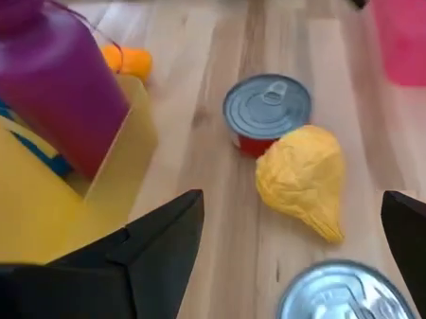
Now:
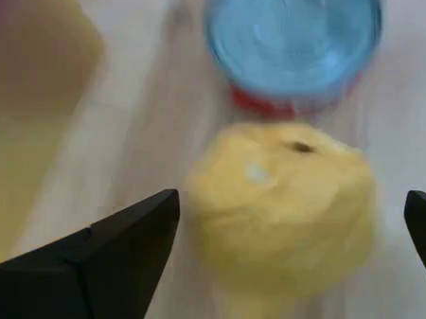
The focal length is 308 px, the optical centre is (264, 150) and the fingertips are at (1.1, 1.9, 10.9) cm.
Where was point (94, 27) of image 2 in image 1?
[154, 124]
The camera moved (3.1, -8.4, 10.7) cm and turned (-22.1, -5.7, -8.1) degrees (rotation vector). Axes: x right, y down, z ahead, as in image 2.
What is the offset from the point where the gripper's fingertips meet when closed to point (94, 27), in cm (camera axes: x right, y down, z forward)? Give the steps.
Same point in image 1: (154, 124)
Lens distortion: small
Without the rotation = (154, 124) rotated by (22.1, 5.7, 8.1) degrees = (190, -19)
Shift in x = 190 - 94 = 96 px
Pixels from centre = 190 - 264 = -74 px
Depth = (focal length * move right - pixels from centre * move ahead) / shift = (308 * 3.1 - (-74) * 10.7) / 96 = (954.8 - (-791.8)) / 96 = 1746.6 / 96 = 18.2 cm
Right of the camera = (x - centre x) * depth / focal length = (94 - 264) * 18.2 / 308 = -10.0 cm
Down from the camera = (y - centre y) * depth / focal length = (27 - 150) * 18.2 / 308 = -7.3 cm
Offset = (right, down, depth) - fingertips = (-10.0, -7.3, 18.2) - (1.1, 1.9, 10.9) = (-11.1, -9.2, 7.3) cm
Would the fingertips close on that exact spot? no
